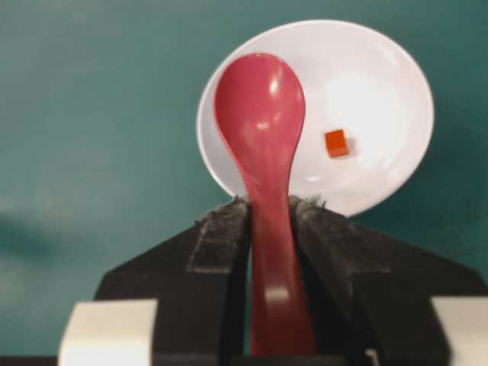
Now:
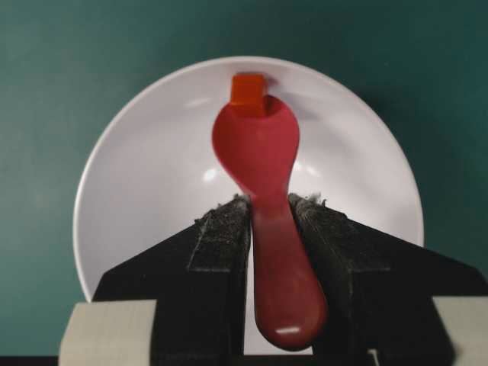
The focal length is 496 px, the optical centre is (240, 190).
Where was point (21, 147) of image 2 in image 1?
[145, 103]
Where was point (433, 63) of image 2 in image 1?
[440, 65]
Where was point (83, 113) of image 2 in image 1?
[195, 85]
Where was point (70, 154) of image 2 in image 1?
[180, 109]
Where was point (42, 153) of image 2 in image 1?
[160, 107]
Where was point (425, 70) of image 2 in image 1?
[435, 69]
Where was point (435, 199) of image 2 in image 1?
[443, 146]
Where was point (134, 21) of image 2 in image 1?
[240, 35]
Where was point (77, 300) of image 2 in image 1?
[166, 205]
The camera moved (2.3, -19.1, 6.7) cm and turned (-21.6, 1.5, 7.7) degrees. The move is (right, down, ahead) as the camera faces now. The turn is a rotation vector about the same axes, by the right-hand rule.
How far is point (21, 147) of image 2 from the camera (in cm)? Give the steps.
Same point in image 1: (145, 103)
Lens distortion: small
Without the rotation = (145, 103) rotated by (21.6, -1.5, -7.7) degrees = (90, -97)
Parallax in y = -97 - 147 = -244 px
Pixels from centre = -97 - 190 = -287 px
Depth = (focal length * move down - pixels from centre * move ahead) / parallax = (496 * (-19.1) - (-287) * 6.7) / (-244) = (-9473.6 - (-1922.9)) / (-244) = -7550.7 / (-244) = 30.9 cm
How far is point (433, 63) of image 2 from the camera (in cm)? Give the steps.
Same point in image 1: (440, 65)
Lens distortion: small
Without the rotation = (440, 65) rotated by (21.6, -1.5, -7.7) degrees = (428, -196)
Parallax in y = -196 - 63 = -259 px
Pixels from centre = -196 - 190 = -386 px
Depth = (focal length * move down - pixels from centre * move ahead) / parallax = (496 * (-19.1) - (-386) * 6.7) / (-259) = (-9473.6 - (-2586.2)) / (-259) = -6887.4 / (-259) = 26.6 cm
